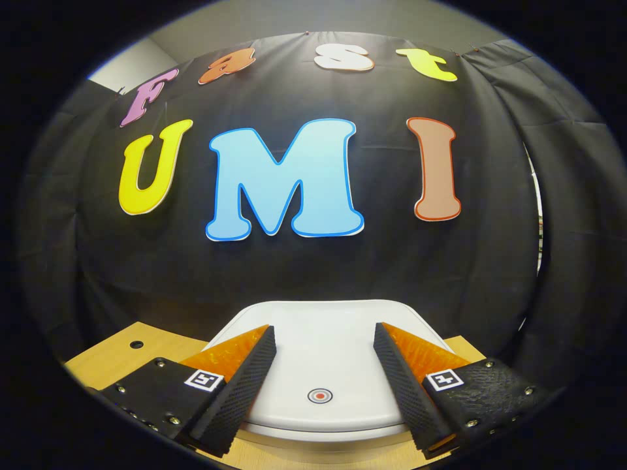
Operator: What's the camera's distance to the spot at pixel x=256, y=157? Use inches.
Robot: 15.6 in
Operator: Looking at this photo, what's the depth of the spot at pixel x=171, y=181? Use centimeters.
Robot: 40.1 cm
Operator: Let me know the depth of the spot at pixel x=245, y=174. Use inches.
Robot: 15.7 in
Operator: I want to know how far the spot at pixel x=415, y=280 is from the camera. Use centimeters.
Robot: 43.5 cm
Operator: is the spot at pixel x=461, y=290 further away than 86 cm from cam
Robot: No
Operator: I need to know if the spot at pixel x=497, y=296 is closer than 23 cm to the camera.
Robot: No
